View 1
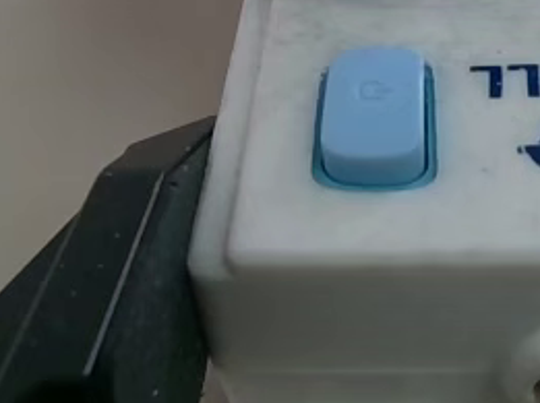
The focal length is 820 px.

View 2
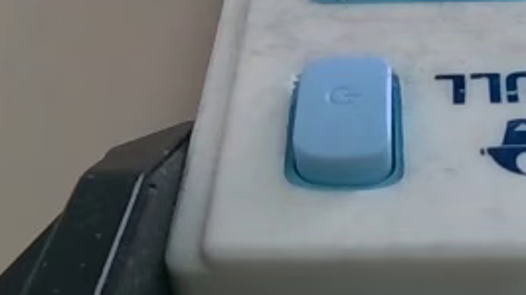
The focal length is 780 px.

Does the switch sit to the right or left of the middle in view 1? right
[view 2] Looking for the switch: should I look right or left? right
